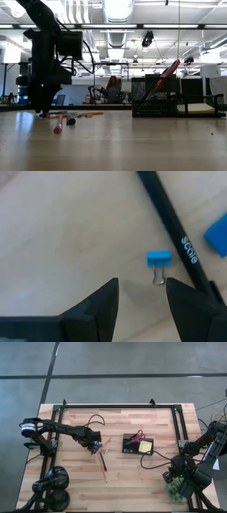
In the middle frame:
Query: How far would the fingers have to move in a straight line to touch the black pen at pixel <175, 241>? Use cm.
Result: ~3.7 cm
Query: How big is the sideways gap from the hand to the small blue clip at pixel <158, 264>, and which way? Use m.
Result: 0.011 m right
